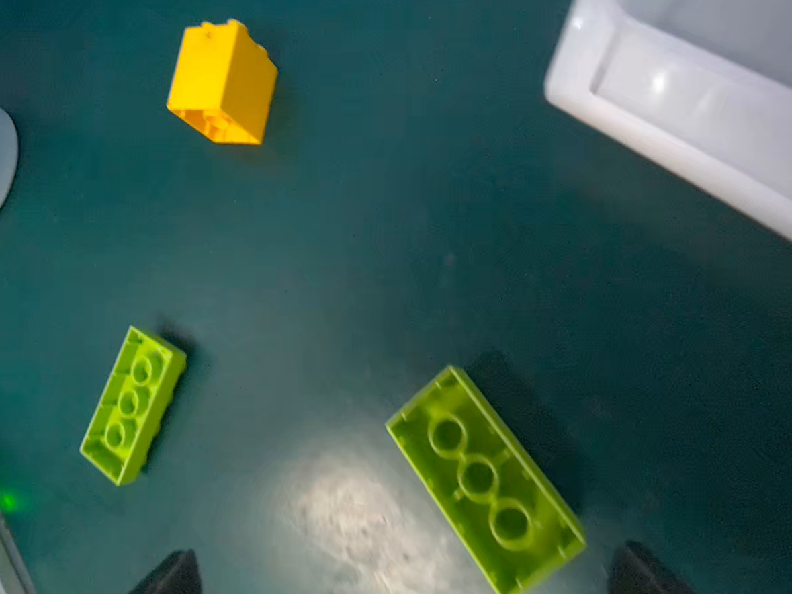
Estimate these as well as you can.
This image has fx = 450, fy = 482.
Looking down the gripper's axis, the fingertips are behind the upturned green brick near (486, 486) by 2 inches.
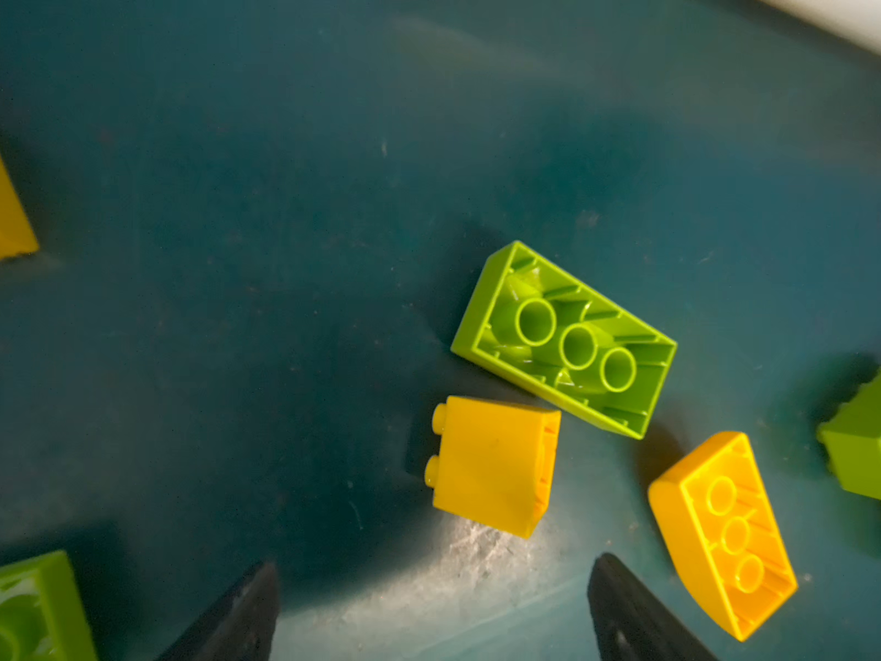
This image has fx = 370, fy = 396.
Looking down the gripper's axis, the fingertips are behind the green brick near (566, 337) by 2 inches.
